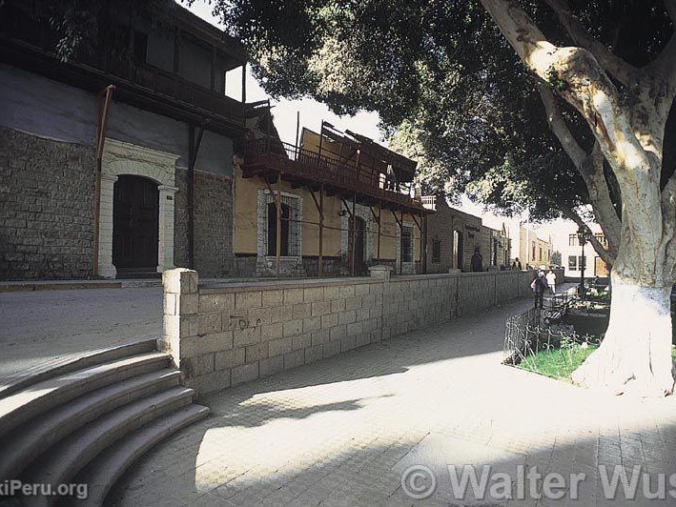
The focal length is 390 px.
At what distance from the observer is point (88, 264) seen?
9.10 m

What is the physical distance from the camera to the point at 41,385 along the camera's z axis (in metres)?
3.20

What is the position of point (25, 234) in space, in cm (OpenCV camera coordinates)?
(-650, -39, 812)

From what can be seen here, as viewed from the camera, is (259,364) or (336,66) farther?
(336,66)

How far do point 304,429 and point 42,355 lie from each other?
2.66 meters

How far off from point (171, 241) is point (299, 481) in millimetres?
8923

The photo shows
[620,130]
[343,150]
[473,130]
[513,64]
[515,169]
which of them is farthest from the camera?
[343,150]

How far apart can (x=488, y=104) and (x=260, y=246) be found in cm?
830

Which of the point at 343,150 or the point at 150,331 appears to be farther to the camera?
the point at 343,150

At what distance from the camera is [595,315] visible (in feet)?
37.9

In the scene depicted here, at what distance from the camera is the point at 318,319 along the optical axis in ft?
22.4

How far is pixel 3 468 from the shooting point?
2.32 meters

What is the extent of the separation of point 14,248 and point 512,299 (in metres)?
17.7

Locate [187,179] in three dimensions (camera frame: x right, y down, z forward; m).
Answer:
(-4.34, -2.13, 11.25)

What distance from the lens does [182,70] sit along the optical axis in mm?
11493

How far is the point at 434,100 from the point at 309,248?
682 centimetres

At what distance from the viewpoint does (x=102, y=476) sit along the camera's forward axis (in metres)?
2.92

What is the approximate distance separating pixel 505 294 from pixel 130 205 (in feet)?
48.1

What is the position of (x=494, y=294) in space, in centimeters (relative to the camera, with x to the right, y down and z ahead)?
(621, 165, 1548)

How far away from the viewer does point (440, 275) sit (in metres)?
11.3

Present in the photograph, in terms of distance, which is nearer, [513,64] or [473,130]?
[513,64]

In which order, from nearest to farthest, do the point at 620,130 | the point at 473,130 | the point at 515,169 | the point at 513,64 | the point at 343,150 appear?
the point at 620,130, the point at 513,64, the point at 515,169, the point at 473,130, the point at 343,150

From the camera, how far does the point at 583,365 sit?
594cm
